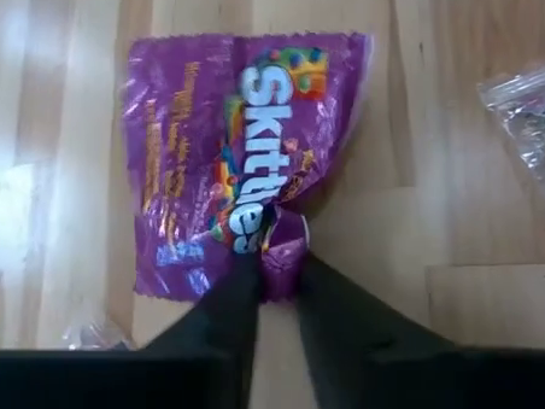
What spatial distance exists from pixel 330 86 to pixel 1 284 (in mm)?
145

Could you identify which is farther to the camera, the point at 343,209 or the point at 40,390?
the point at 343,209

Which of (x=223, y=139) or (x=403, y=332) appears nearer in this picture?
(x=403, y=332)

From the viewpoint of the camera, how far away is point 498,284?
92 millimetres

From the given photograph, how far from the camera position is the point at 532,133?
9.6 cm

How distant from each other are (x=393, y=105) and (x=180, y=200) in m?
0.064

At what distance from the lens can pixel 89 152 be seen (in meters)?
0.145

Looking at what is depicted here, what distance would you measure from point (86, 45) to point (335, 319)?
0.153m

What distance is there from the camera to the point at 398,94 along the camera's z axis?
10.9cm

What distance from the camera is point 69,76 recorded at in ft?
0.520

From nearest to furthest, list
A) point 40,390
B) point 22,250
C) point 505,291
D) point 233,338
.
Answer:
point 40,390, point 233,338, point 505,291, point 22,250

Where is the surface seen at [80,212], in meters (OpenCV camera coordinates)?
(-0.072, 0.003, 0.141)

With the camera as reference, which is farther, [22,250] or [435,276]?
[22,250]

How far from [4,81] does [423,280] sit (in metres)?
0.196

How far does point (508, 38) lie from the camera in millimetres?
103

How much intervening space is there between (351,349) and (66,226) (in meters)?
0.119

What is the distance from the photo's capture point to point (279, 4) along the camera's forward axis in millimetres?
129

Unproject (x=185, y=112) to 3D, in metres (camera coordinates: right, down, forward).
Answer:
(-0.024, -0.025, 0.107)

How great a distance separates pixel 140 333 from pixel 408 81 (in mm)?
109

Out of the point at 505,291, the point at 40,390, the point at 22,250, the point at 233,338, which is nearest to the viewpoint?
the point at 40,390

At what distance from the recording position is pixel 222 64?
0.106 m

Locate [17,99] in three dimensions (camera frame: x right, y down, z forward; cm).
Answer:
(-11.6, -4.8, 16.8)

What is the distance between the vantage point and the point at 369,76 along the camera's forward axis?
0.372 feet
